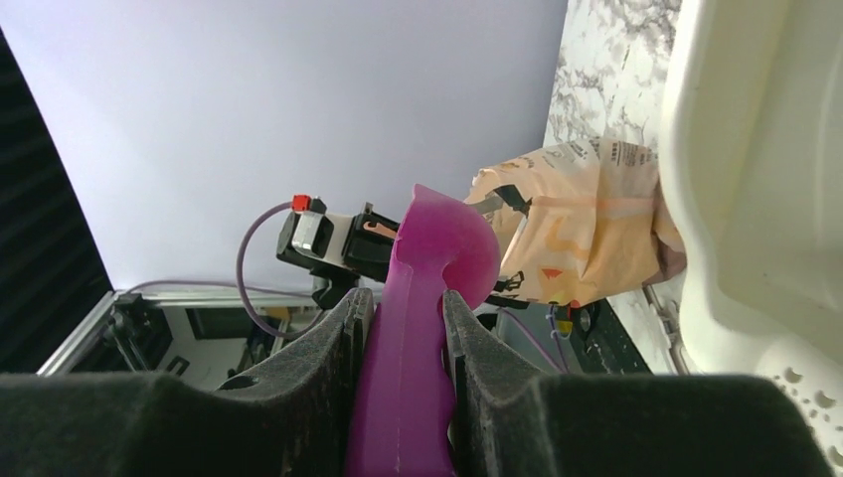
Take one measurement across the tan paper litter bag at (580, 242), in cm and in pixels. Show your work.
Physical size ~ 15.1 cm
Edges: (550, 147), (598, 298)
Apparent size = sqrt((598 - 550)**2 + (298 - 147)**2) = 158 px
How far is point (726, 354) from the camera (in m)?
0.222
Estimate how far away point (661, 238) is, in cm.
37.1
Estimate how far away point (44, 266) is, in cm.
313.4
